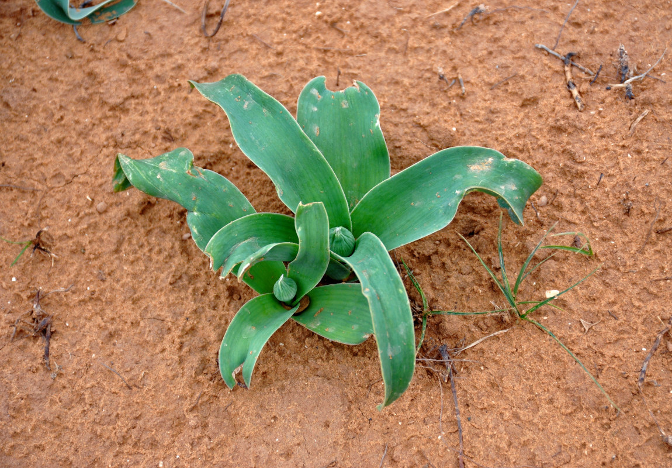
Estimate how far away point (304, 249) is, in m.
0.800
